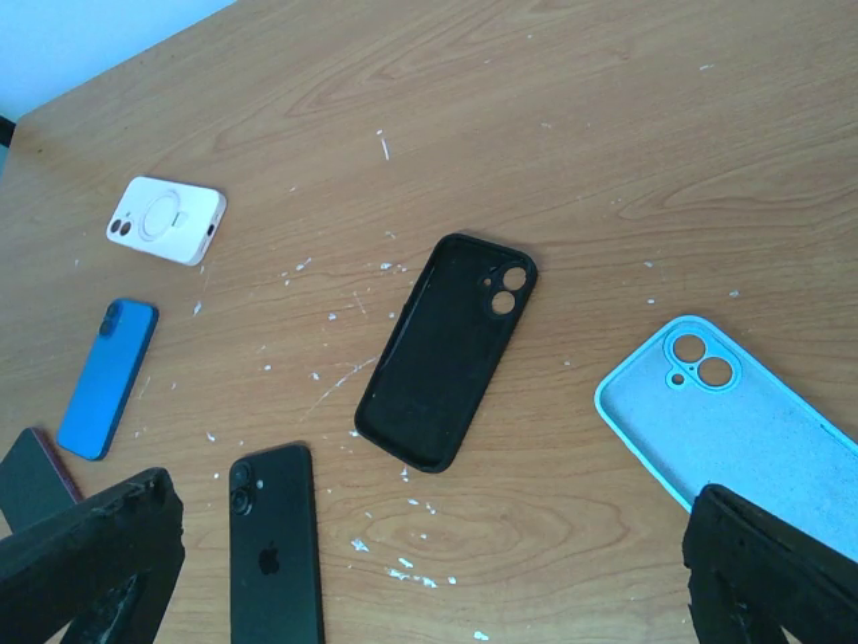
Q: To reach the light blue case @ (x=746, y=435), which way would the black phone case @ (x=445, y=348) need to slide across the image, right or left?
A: right
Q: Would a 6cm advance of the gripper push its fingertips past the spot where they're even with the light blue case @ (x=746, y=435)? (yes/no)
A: no
